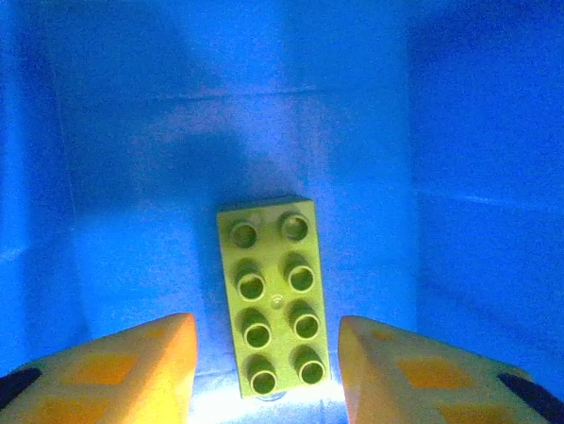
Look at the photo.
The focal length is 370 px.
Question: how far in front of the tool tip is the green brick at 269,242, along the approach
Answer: 2.9 centimeters.

